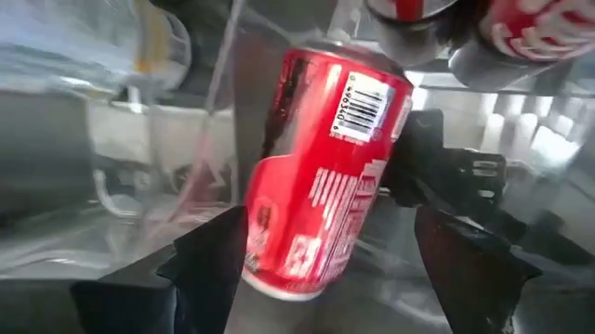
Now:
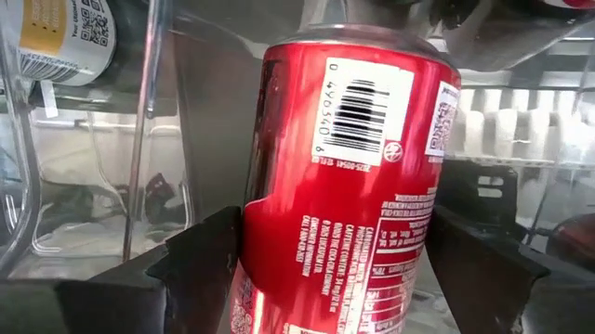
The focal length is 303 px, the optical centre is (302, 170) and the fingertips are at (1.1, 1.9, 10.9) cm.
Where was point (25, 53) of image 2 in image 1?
[136, 75]
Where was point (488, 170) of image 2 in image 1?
[484, 157]
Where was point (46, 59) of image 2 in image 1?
[148, 76]
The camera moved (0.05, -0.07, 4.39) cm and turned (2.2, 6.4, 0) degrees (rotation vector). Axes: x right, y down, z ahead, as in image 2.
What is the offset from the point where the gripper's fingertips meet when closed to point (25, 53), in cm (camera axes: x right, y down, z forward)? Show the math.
Match in image 1: (136, 75)
Lens distortion: small
With the camera's turn undone = (136, 75) rotated by (-2.2, -6.4, 0) degrees = (91, 81)
Disparity in x = 91 − 25 = 66 px
Pixels from centre = 91 − 302 = -211 px
Depth = (focal length × move right − pixels from centre × move ahead) ÷ disparity = (303 × 0.05 − (-211) × 4.39) ÷ 66 = (15.15 − (-926.29)) ÷ 66 = 941.44 ÷ 66 = 14.3 cm
Right of the camera ≈ -13.3 cm
Down from the camera ≈ -5.6 cm
Offset = (right, down, depth) − fingertips = (-13.3, -5.6, 14.3) − (1.1, 1.9, 10.9) = (-14.4, -7.5, 3.4) cm
If I closed now, would that point be between the fingertips? no
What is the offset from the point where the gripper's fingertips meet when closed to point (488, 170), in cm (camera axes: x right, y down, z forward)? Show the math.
Match in image 1: (484, 157)
Lens distortion: small
With the camera's turn undone = (484, 157) rotated by (-2.2, -6.4, 0) degrees = (441, 169)
Disparity in x = 441 − 488 = -47 px
Pixels from centre = 441 − 302 = 139 px
Depth = (focal length × move right − pixels from centre × move ahead) ÷ disparity = (303 × 0.05 − 139 × 4.39) ÷ (-47) = (15.15 − 610.21) ÷ (-47) = -595.06 ÷ (-47) = 12.7 cm
Right of the camera = (x − centre x) × depth ÷ focal length = (488 − 302) × 12.7 ÷ 303 = 7.8 cm
Down from the camera = (y − centre y) × depth ÷ focal length = (170 − 170) × 12.7 ÷ 303 = 0.0 cm
Offset = (right, down, depth) − fingertips = (7.8, 0.0, 12.7) − (1.1, 1.9, 10.9) = (6.7, -1.9, 1.8) cm
If I closed now, would that point be between the fingertips? no
